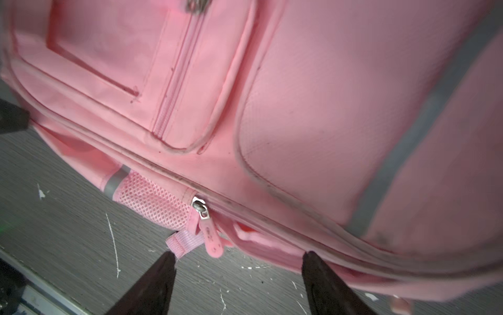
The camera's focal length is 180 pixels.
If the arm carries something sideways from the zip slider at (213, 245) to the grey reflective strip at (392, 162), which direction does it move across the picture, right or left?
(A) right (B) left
(A) right
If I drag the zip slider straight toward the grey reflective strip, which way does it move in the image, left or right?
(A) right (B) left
(A) right
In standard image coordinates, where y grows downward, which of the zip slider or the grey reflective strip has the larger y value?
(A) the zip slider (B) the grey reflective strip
(A) the zip slider
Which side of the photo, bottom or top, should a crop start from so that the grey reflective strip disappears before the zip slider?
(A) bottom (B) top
(B) top
